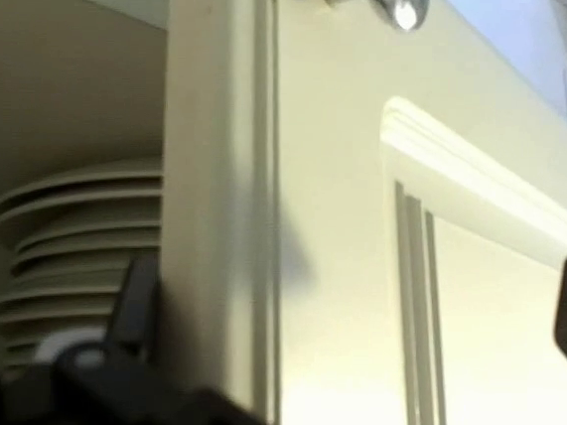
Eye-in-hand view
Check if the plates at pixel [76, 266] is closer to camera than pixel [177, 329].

No.

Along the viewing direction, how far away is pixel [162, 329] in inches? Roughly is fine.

6 in.

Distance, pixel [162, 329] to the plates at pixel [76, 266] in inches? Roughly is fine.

9 in.

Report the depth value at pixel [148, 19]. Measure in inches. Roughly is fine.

10 in.

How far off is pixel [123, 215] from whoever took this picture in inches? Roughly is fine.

14 in.

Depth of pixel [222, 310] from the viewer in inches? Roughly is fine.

5 in.

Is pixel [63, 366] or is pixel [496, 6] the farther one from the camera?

Pixel [496, 6].

